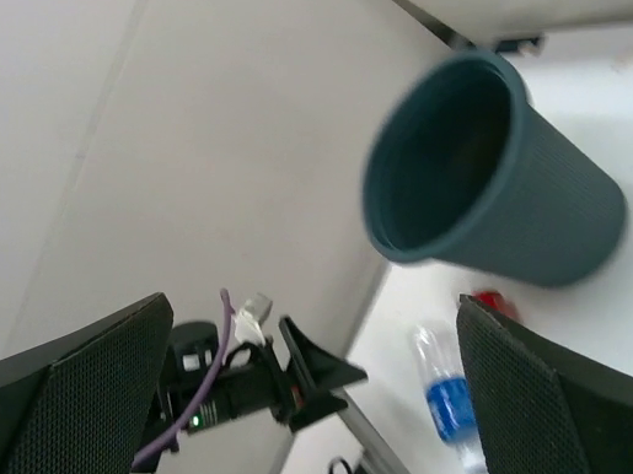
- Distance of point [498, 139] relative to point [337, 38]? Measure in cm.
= 37
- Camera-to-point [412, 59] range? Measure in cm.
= 90
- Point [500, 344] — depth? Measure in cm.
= 11
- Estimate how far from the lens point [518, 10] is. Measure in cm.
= 73
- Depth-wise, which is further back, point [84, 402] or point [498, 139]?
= point [498, 139]
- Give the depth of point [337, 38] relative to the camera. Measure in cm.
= 82
